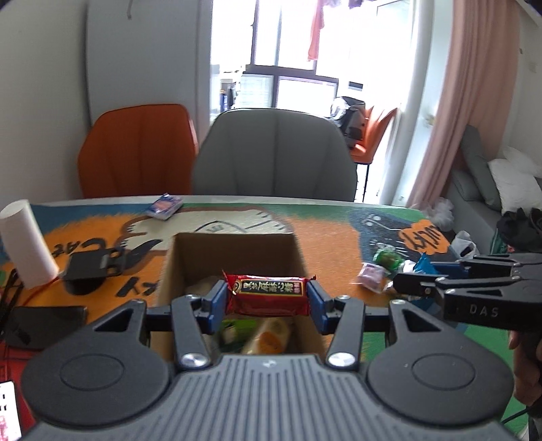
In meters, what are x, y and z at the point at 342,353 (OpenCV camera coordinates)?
(0.021, 0.036, 0.063)

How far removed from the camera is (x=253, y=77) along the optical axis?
2667 millimetres

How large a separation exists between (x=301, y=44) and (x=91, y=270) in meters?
3.17

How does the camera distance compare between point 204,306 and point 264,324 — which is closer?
point 204,306

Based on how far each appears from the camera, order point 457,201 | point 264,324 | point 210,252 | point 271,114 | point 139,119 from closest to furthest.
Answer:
point 264,324
point 210,252
point 271,114
point 139,119
point 457,201

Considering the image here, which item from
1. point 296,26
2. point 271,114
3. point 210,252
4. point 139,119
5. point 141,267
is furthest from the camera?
point 296,26

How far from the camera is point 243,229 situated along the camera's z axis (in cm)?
47.1

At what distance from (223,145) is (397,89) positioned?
66.54 inches

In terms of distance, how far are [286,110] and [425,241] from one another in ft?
1.73

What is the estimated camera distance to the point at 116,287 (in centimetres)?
32.5

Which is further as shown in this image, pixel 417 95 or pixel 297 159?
pixel 417 95

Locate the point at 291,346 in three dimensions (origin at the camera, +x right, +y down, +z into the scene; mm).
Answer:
(25, 138, 269)

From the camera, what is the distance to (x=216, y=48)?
77.5cm

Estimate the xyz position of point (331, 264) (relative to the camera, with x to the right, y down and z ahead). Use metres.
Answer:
(0.105, 0.063, 0.414)

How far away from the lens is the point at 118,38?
600mm

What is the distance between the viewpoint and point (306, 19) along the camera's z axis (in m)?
2.22

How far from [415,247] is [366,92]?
2.24 metres

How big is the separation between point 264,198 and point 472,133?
79.76 inches

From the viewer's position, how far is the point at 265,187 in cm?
73.2

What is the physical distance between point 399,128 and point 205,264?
1.87 metres

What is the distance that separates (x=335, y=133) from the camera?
68.2cm

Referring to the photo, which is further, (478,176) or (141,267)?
(478,176)

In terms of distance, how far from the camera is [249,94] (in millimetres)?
2797
